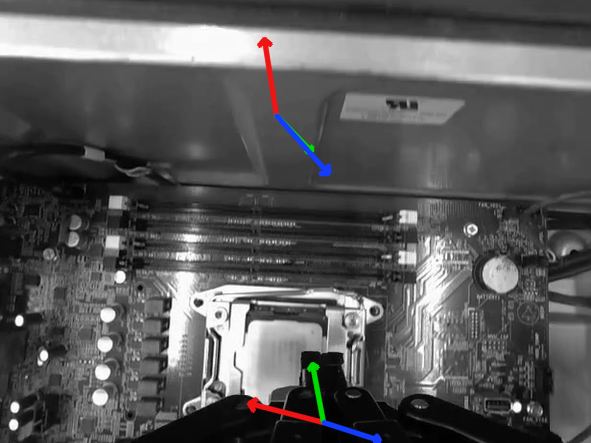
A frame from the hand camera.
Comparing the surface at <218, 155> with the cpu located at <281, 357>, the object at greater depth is the cpu located at <281, 357>.
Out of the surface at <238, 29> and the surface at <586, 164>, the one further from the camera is the surface at <586, 164>.
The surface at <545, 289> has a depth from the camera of 21 cm.
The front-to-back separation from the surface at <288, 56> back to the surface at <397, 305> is 14 cm.
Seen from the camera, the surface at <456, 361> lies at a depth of 20 cm.
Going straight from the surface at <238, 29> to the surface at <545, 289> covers 22 cm.
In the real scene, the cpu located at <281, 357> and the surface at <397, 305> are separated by 7 cm, point to point.
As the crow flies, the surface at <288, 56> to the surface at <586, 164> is 13 cm.
